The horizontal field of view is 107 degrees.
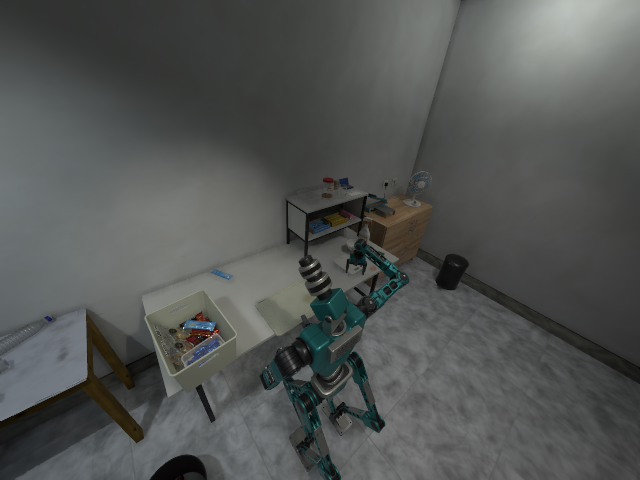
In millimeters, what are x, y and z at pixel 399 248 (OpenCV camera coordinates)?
(915, 98, 2717)

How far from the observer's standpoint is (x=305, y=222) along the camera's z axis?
1.792 meters

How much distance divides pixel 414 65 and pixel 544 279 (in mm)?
2380

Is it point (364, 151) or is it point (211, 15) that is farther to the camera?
point (364, 151)

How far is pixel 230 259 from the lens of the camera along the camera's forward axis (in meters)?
1.856

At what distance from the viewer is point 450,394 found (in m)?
1.828

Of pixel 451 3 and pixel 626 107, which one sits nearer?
pixel 626 107

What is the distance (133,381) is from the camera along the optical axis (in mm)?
1726

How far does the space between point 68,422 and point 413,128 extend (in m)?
3.733

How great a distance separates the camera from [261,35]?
1.295 metres

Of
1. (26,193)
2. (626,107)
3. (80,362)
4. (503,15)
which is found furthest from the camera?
(503,15)

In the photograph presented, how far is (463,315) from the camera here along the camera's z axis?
2495 mm

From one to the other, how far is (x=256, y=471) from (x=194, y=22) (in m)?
2.410

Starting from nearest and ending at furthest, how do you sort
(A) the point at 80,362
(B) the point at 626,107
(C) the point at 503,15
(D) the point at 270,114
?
(A) the point at 80,362 → (D) the point at 270,114 → (B) the point at 626,107 → (C) the point at 503,15

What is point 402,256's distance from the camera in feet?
9.491

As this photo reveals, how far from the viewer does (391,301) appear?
2590 mm

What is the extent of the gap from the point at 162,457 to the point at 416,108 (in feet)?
11.398

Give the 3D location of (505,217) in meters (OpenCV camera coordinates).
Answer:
(1.875, -0.227, 2.386)

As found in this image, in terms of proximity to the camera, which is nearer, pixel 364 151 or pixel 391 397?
pixel 391 397

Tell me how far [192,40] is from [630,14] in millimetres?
2698

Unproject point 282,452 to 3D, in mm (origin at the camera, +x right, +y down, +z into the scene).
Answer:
(-234, 1326, 1473)

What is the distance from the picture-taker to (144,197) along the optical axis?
1.300 meters

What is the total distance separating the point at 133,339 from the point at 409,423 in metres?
2.015
